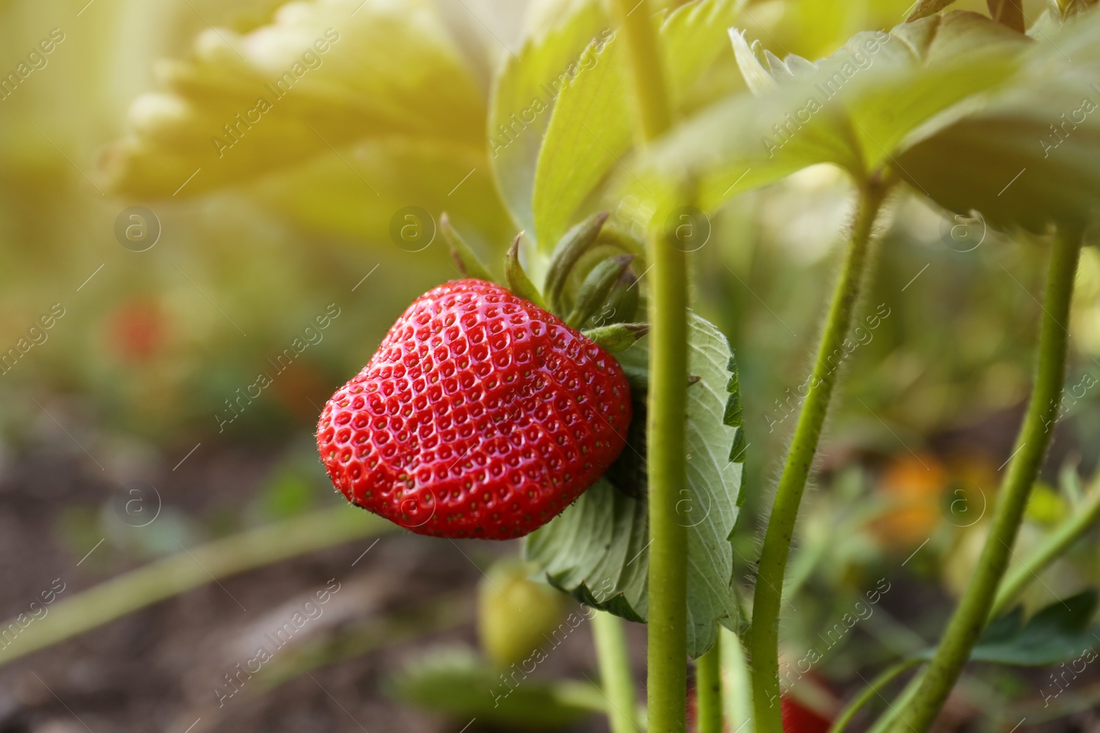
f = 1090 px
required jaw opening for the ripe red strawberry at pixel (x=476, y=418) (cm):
3.8
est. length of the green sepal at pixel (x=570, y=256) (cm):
1.4
